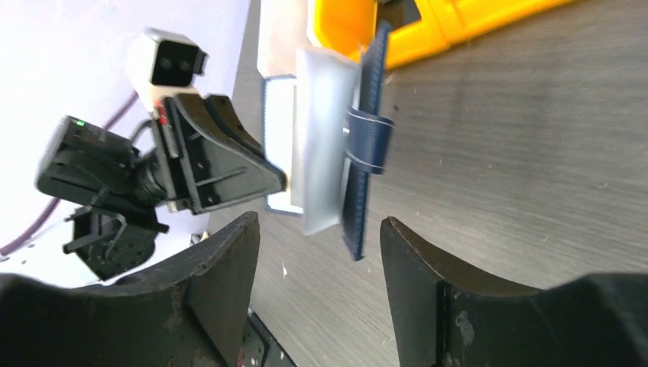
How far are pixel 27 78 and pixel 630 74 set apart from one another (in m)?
0.770

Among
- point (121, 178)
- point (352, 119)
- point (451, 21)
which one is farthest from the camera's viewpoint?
point (121, 178)

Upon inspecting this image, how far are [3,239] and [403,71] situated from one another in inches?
28.63

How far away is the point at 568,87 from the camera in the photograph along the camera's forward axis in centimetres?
22.3

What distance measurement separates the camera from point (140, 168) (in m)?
0.303

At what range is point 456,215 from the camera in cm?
27.9

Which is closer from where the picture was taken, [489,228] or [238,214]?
[489,228]

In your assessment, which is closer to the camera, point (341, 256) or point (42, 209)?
point (341, 256)

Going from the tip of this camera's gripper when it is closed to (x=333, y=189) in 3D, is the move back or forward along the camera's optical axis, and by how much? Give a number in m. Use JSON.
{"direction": "forward", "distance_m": 0.019}

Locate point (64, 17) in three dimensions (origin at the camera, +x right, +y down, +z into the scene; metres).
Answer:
(-0.438, -0.279, 0.549)

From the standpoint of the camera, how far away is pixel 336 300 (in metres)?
0.385

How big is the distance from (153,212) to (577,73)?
0.391 m

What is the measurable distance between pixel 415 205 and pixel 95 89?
2.017 feet

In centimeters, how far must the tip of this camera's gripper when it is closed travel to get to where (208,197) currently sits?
15.0

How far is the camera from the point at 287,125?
0.233m

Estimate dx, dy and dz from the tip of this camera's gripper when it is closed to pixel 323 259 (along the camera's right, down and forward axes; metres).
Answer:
(0.000, 0.076, 0.260)

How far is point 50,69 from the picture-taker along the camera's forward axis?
0.557m

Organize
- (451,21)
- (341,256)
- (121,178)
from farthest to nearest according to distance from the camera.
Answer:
(341,256) → (121,178) → (451,21)

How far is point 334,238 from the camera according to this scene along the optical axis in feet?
1.304

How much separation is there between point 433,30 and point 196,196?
23.1 centimetres

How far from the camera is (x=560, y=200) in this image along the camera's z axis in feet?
0.725

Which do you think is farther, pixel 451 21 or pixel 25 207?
pixel 25 207

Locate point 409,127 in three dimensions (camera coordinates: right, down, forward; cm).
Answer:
(8.3, -5.6, 32.5)

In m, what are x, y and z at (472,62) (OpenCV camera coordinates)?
(0.125, -0.104, 0.279)

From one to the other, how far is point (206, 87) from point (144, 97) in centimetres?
46.7

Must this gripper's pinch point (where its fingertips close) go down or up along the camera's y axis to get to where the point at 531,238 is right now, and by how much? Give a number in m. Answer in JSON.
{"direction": "down", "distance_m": 0.021}

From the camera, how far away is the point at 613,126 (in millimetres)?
203
